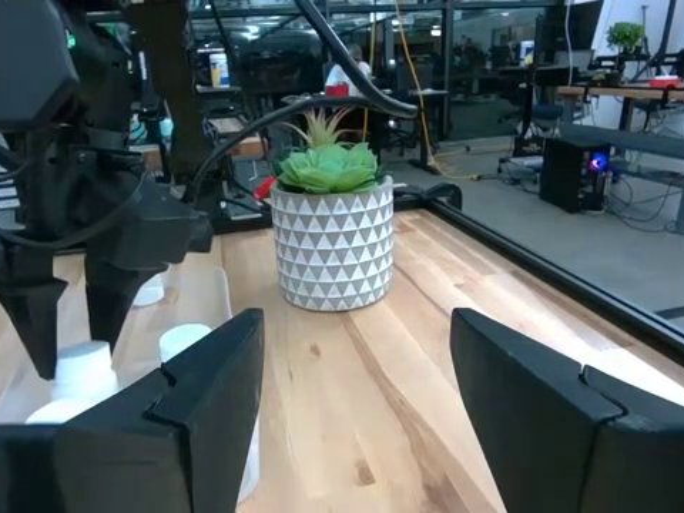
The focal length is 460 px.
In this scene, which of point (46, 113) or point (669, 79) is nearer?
point (46, 113)

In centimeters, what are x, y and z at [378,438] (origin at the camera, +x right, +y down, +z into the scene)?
(2.5, 12.5, 32.1)

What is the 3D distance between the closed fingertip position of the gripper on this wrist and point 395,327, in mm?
353

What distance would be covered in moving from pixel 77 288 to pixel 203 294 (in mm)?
165

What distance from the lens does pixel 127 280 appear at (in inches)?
12.03

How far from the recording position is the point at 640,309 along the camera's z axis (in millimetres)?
443

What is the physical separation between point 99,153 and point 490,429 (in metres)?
0.26

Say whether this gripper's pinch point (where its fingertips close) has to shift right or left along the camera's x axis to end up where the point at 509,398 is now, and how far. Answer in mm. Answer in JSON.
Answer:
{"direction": "right", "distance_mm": 23}

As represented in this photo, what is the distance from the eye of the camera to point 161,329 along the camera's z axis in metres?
0.47

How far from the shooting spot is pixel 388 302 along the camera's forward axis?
0.50 m

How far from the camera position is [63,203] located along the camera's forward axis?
0.25 meters

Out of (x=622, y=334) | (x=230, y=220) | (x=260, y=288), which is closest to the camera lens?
(x=622, y=334)

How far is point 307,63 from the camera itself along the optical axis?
4097 millimetres

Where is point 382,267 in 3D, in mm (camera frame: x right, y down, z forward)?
(42, 11, 494)

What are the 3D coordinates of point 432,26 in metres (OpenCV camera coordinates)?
(0.791, -2.025, 4.090)

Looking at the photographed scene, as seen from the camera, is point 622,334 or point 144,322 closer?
point 622,334

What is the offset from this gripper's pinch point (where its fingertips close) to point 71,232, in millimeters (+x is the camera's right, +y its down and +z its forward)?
(-160, -32, 147)

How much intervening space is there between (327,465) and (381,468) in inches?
1.37

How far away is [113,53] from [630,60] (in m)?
3.98

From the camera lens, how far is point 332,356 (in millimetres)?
412

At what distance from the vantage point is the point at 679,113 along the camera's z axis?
3.09 meters

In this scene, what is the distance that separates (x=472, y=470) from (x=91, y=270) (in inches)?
11.22

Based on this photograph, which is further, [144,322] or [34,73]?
[144,322]

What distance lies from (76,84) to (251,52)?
4.23 m

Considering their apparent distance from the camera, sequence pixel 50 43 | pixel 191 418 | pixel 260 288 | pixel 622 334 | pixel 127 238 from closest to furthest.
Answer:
pixel 191 418
pixel 50 43
pixel 127 238
pixel 622 334
pixel 260 288

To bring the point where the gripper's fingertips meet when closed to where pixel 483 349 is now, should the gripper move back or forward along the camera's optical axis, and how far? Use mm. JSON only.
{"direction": "back", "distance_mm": 19}

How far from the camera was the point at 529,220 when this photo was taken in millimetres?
3223
